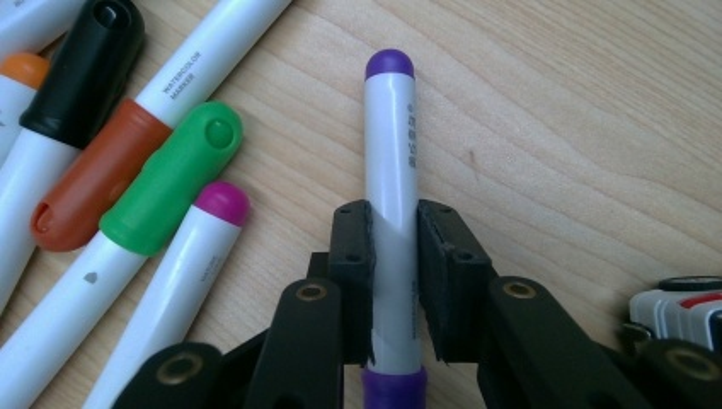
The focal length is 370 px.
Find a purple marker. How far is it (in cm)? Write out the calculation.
Location: (201, 244)
Endpoints: (147, 289), (195, 315)
Size in pixels = sqrt((195 - 147)^2 + (315 - 289)^2) = 55 px
Actual size: about 1.4 cm
Distance from the camera = focal length * actual size / size in pixels = 370 * 1.4 / 55 = 9.4 cm
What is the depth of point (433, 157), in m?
0.115
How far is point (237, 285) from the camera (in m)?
0.110
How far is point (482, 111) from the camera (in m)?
0.116
